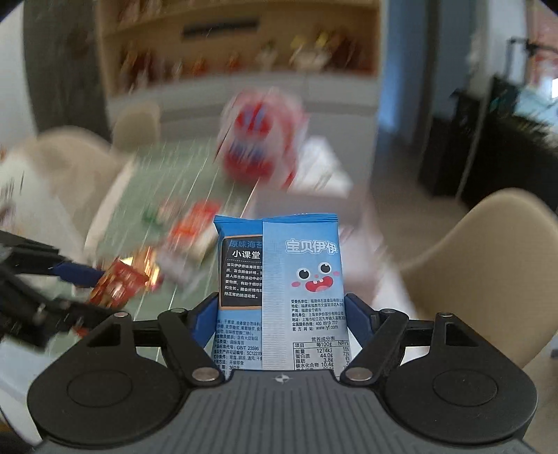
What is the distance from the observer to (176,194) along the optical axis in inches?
22.57

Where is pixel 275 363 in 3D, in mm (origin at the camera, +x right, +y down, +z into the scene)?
(-3, 62, 116)

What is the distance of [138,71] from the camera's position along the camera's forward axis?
130.0 cm

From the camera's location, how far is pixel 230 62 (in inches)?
53.35

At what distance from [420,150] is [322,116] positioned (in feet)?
6.828

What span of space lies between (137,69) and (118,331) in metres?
1.924

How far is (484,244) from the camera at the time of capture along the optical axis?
18.86 inches

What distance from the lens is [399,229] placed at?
5.714ft

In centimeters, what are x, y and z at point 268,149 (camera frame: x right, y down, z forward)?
(-2.7, -17.2, 50.3)

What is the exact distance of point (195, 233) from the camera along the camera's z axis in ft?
1.466

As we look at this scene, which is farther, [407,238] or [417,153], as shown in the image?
[417,153]

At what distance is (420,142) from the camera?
2.735 m

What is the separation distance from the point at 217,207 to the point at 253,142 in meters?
0.153

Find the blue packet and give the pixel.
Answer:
[281, 290]

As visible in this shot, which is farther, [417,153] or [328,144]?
[417,153]

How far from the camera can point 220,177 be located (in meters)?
0.630

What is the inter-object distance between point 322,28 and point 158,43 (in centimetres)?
108.3

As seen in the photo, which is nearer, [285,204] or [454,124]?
[285,204]
